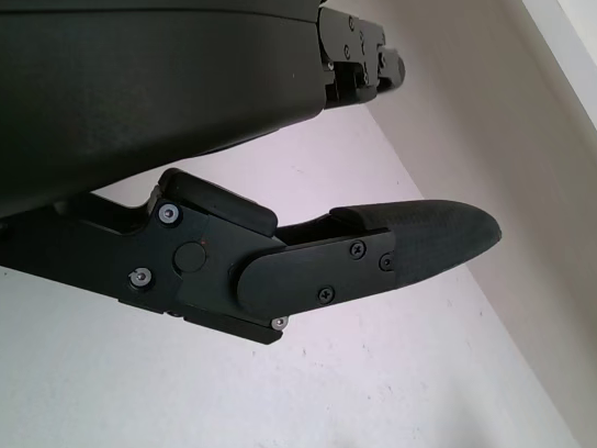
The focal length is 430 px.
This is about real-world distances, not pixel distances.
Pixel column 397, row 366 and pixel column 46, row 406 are 0.227 m apart.
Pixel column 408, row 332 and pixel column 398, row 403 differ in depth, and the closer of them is pixel column 398, row 403.
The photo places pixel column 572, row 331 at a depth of 0.640 m.
